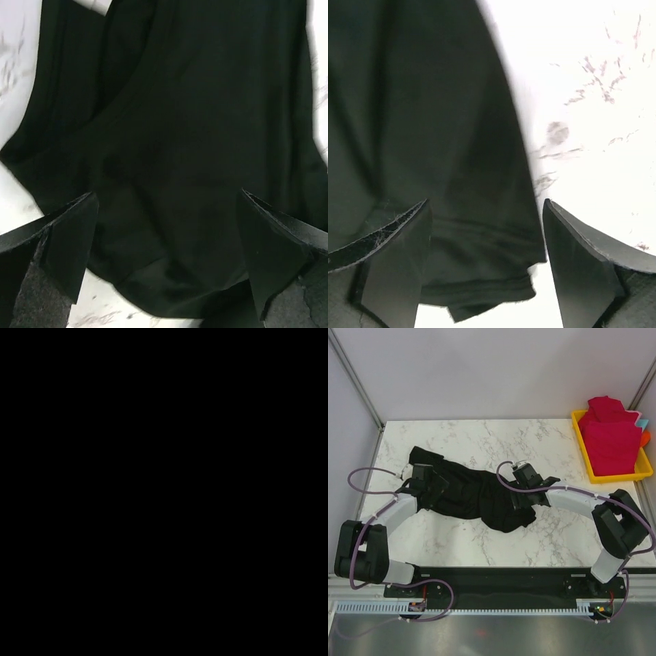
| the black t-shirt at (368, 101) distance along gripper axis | 50 millimetres |
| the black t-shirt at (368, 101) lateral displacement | left by 66 millimetres |
